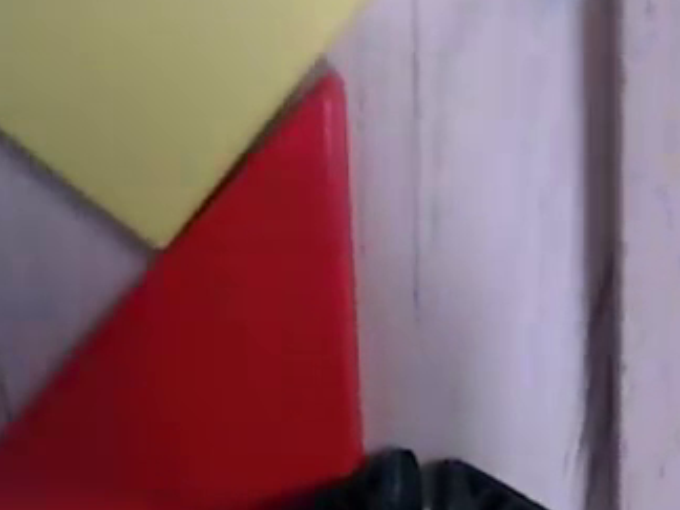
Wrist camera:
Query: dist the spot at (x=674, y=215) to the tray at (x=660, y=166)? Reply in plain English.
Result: I get 0.6 centimeters.
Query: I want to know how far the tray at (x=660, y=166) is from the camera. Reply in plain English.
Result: It's 11.3 centimeters away.
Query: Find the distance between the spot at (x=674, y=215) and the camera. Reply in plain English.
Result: Somewhere near 11.5 centimeters.
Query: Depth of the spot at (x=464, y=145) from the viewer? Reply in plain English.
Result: Around 11.8 centimeters.
